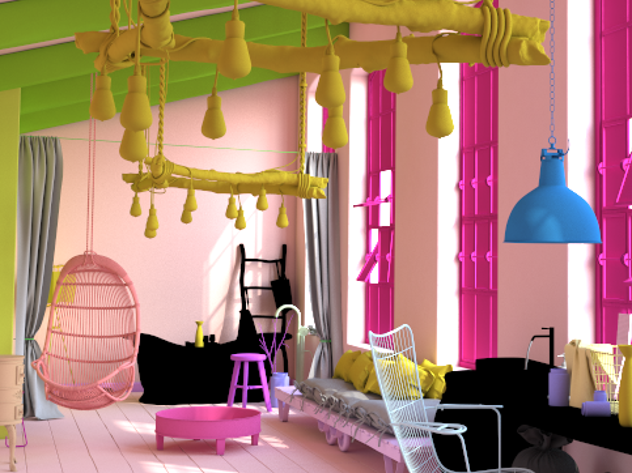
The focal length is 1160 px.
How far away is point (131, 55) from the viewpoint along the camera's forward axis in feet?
15.5

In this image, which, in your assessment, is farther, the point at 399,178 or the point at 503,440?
the point at 399,178

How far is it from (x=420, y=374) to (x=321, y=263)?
11.5ft

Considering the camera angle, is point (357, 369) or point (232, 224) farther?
point (232, 224)

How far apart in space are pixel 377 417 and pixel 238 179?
219cm

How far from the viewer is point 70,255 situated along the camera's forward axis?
44.6 ft

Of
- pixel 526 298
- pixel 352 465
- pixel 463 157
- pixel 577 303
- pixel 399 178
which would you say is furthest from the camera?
pixel 399 178

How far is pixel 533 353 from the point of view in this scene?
7.85 m

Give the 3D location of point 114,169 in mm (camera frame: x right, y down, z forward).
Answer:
(-2369, -798, 13743)

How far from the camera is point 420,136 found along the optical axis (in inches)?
395

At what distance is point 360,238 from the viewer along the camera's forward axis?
12.2 metres

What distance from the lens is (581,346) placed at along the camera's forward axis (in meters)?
6.30

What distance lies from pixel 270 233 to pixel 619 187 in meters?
7.58

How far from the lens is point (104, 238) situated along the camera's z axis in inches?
539

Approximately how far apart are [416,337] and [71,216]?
17.2 ft

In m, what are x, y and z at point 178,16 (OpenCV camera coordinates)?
(-1.13, -1.81, 9.48)

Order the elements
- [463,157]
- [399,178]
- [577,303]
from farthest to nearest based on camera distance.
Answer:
[399,178], [463,157], [577,303]

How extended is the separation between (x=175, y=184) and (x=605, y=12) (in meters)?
4.30

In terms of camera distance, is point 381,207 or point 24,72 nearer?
point 24,72

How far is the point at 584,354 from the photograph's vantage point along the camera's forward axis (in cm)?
624

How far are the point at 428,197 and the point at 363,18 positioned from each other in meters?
6.10

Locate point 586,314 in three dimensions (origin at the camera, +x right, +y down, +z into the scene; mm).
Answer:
(1736, 498, 7408)

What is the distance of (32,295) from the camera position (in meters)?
11.6
